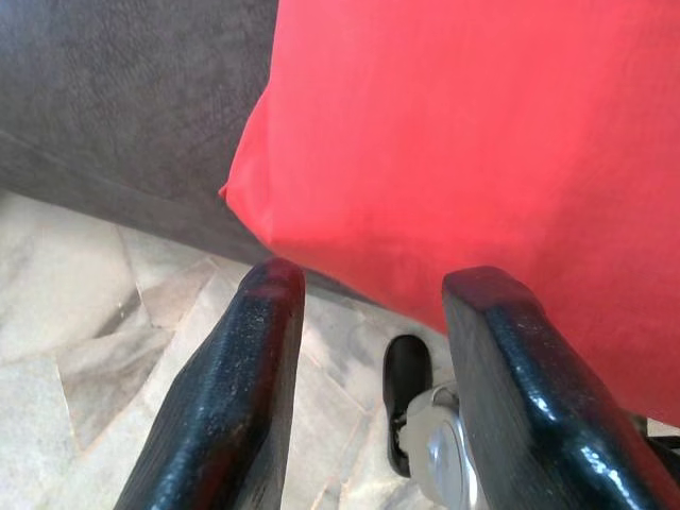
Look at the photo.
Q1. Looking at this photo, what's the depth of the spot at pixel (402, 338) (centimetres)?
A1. 64.8 cm

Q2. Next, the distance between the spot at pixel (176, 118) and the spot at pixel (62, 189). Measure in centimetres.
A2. 12.7 cm

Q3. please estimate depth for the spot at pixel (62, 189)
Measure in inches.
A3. 12.1 in

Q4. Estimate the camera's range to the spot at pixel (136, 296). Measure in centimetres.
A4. 70.2 cm

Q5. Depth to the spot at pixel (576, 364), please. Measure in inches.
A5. 2.4 in

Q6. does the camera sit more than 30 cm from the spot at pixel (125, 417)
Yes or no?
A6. yes

